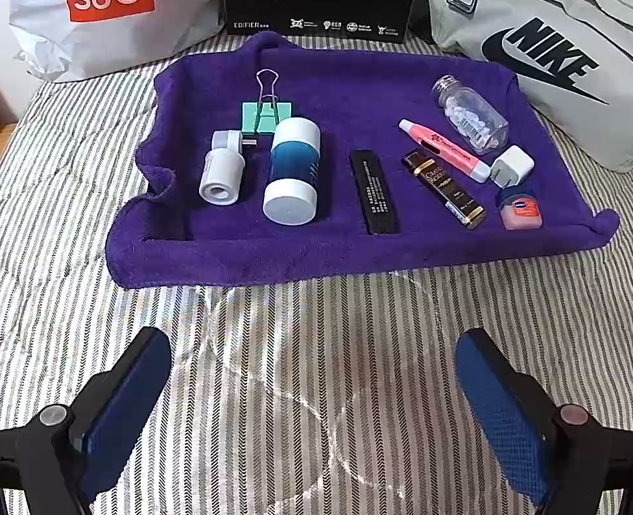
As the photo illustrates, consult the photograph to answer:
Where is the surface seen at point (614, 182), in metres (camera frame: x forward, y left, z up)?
(0.339, -0.325, 0.074)

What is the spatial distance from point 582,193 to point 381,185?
21.7cm

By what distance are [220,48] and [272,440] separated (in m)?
0.39

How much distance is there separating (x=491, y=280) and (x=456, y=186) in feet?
0.25

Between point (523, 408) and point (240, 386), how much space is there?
18.3 centimetres

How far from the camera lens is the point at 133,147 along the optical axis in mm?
313

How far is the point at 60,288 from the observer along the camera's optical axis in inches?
9.77

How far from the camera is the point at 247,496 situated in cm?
19.6

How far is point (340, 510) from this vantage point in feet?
0.64

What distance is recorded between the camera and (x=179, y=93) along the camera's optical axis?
30.5 centimetres

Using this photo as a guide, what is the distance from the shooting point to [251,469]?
20.4 cm

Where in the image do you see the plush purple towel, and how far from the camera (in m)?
(371,85), 0.353 m

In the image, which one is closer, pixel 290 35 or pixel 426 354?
pixel 426 354

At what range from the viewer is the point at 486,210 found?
0.979ft

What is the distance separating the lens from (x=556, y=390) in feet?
0.77

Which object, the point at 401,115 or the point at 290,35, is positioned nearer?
the point at 401,115

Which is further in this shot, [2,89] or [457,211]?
[2,89]

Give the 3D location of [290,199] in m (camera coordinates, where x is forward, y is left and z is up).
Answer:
(0.253, 0.016, 0.037)
